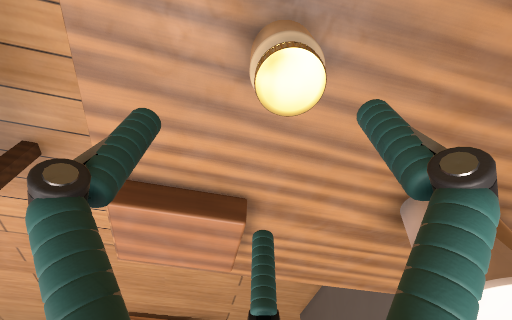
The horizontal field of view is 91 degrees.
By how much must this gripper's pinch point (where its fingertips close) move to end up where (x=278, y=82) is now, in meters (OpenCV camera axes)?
(0.018, -0.072, 0.093)

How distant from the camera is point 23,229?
5.289 ft

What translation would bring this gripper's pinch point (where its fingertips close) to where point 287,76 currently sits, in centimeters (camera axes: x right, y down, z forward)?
(2.6, -7.6, 8.9)

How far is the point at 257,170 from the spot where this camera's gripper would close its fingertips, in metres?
0.286

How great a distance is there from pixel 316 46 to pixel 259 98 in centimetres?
7.1

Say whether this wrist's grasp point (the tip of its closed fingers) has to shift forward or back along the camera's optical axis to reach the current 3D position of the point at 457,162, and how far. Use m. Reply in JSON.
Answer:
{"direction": "back", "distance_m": 0.066}

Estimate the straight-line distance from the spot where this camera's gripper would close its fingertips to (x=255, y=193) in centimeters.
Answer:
32.3

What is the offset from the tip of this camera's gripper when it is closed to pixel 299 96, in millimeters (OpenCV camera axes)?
(38, -62, 100)

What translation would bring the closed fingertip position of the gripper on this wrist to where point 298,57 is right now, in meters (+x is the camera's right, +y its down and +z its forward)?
(0.034, -0.089, 0.079)

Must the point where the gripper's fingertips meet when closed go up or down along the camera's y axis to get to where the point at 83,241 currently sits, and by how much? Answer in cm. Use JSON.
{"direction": "down", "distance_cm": 1.7}

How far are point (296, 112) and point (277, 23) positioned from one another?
10.1cm

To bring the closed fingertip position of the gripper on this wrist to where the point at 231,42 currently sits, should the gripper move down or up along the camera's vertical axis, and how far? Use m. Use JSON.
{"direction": "up", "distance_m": 0.142}

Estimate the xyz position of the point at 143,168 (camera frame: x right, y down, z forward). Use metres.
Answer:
(-0.187, 0.014, 0.415)

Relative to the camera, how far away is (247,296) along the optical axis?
215.2cm

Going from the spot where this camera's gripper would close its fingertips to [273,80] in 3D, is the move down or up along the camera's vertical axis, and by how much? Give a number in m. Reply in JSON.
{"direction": "up", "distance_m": 0.073}

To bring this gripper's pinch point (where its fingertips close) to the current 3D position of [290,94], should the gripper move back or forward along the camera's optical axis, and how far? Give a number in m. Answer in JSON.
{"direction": "forward", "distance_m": 0.099}

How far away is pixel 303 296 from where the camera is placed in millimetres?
2141

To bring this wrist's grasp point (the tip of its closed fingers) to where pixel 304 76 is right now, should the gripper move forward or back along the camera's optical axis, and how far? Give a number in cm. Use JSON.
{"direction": "forward", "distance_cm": 8.9}

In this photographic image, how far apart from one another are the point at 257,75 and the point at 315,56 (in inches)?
2.01

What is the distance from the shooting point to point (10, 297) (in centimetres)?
221.2
